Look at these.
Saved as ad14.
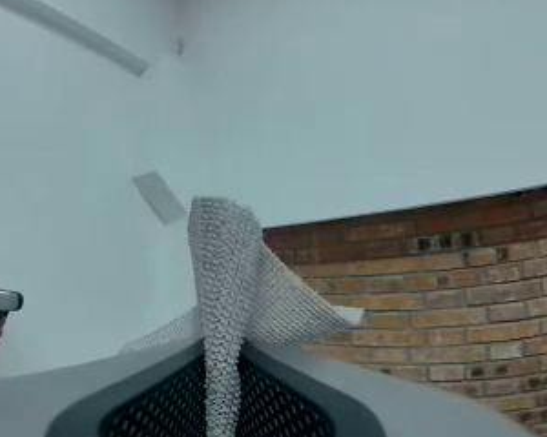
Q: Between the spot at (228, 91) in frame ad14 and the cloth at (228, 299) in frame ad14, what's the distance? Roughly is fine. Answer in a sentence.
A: The cloth at (228, 299) in frame ad14 lies at a distance from the spot at (228, 91) in frame ad14 of about 110 centimetres.
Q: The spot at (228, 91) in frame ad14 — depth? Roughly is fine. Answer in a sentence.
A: The spot at (228, 91) in frame ad14 lies at roughly 103 centimetres from the camera.
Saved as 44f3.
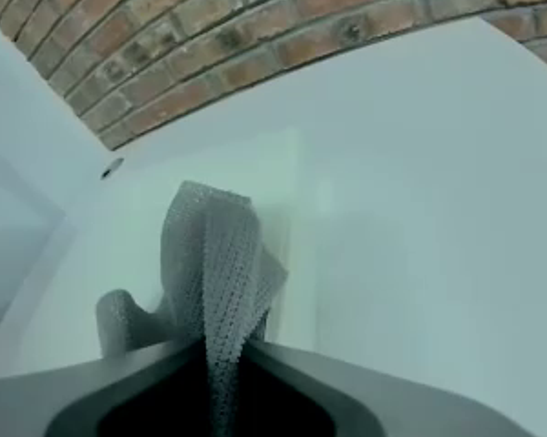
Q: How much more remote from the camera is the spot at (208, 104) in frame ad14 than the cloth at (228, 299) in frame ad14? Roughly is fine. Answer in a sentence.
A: With the cloth at (228, 299) in frame ad14 set to zero depth, the spot at (208, 104) in frame ad14 sits at 98 centimetres.
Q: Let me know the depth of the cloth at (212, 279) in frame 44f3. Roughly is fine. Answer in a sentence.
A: The estimated depth of the cloth at (212, 279) in frame 44f3 from the camera is 10 centimetres.
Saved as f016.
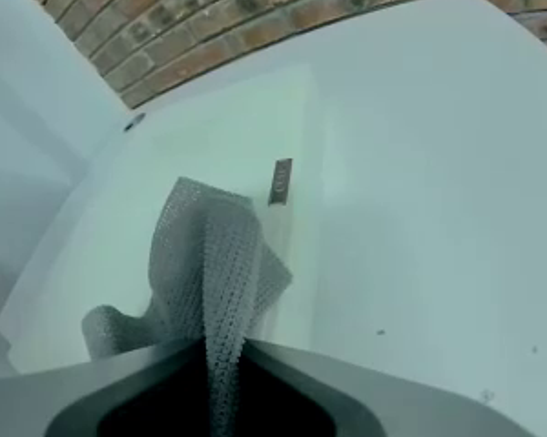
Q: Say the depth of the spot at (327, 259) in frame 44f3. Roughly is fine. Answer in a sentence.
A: Looking through the camera, the spot at (327, 259) in frame 44f3 is about 19 centimetres away.
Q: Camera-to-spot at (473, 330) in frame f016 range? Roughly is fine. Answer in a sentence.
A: The spot at (473, 330) in frame f016 sits 13 centimetres from the camera.
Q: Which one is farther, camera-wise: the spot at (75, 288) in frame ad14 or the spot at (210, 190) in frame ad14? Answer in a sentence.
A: Between the spot at (75, 288) in frame ad14 and the spot at (210, 190) in frame ad14, the object deeper in the scene is the spot at (210, 190) in frame ad14.
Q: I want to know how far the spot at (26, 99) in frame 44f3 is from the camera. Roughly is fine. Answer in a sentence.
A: The spot at (26, 99) in frame 44f3 sits 42 centimetres from the camera.
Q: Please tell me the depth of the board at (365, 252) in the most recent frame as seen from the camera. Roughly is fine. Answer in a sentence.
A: The camera sees the board at (365, 252) in the most recent frame at a depth of 18 centimetres.
